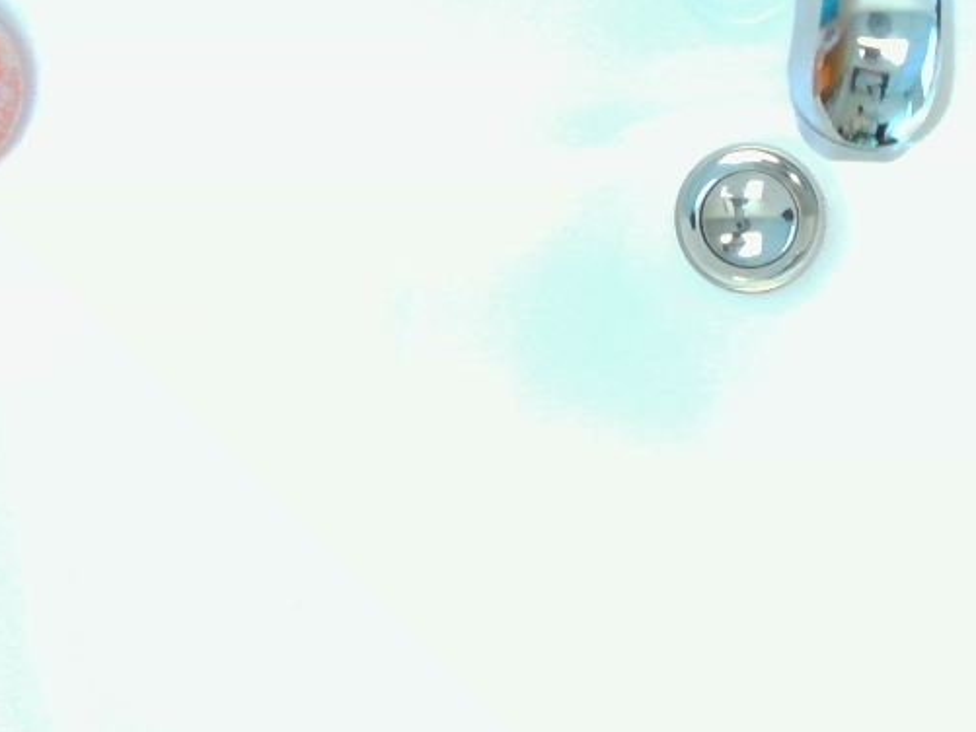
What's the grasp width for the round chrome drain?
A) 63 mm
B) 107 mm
A
